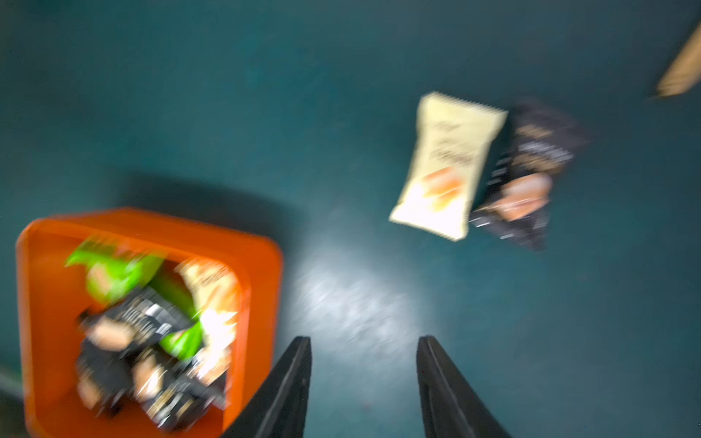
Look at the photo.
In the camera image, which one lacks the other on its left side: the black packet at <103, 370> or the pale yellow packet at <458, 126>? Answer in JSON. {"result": "the black packet"}
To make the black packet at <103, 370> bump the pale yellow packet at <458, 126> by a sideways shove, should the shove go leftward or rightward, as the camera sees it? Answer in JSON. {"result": "rightward"}
